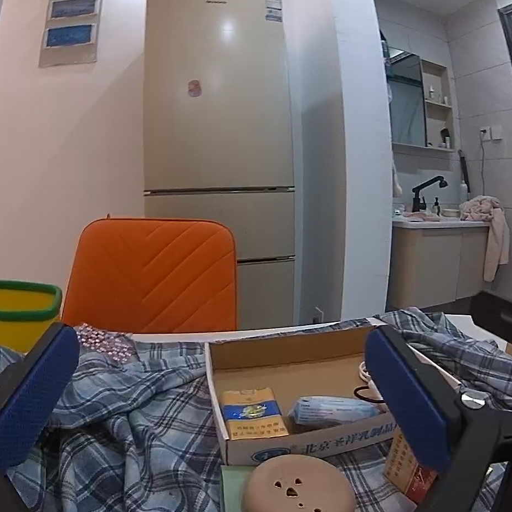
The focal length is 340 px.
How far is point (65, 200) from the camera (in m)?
1.548
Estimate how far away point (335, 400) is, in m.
0.281
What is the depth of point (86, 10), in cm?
144.9
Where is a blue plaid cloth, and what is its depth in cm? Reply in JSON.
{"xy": [120, 478], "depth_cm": 20.6}
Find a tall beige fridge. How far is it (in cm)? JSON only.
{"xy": [215, 68], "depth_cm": 109.7}
